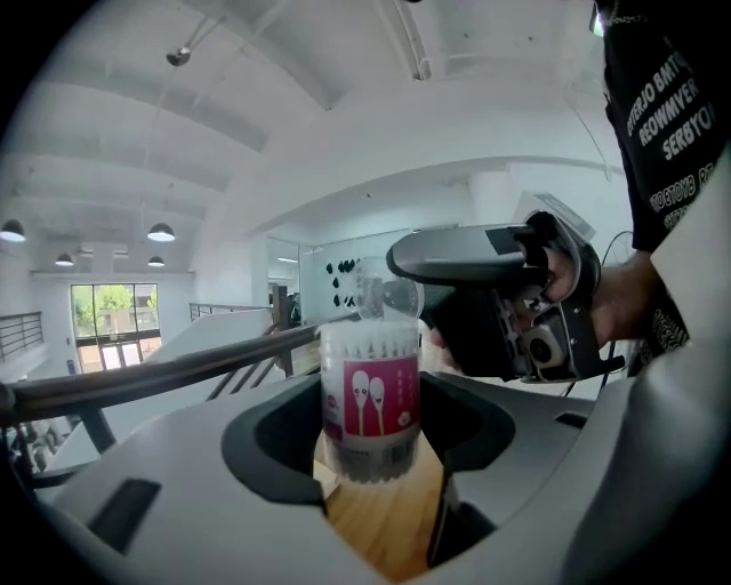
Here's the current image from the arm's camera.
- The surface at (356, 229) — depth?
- 3.60 meters
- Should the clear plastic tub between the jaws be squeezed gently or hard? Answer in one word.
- Gently
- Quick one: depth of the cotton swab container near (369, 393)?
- 0.07 meters
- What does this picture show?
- A fisheye view from a gripper holding a clear container of cotton swabs with a pink label, with a person's hand holding another device beside it in a bright, white-walled room.
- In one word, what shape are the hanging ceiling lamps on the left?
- Dome
